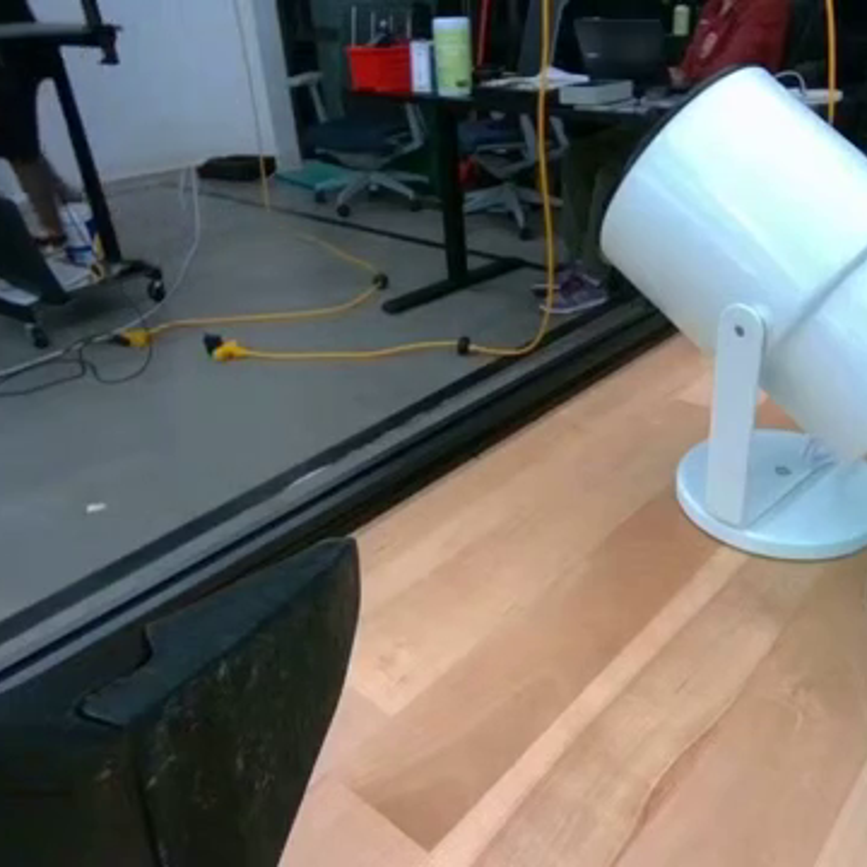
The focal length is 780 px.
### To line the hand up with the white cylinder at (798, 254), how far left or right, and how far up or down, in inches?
3.3 right and 0.8 up

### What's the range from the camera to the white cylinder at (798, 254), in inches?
11.7

